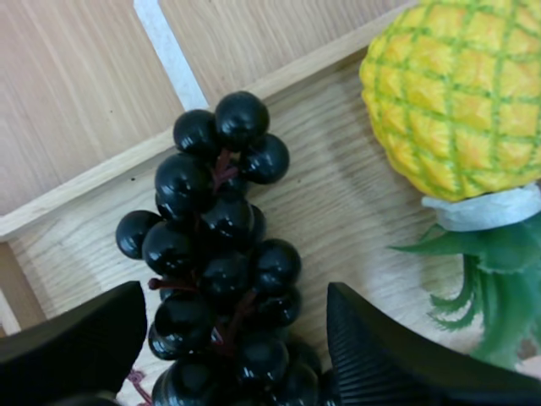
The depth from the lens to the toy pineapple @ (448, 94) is 0.091 m.
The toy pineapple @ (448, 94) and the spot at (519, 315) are 0.068 m apart.
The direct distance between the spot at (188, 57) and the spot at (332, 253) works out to 0.119 m.
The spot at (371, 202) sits 0.150 m from the camera.
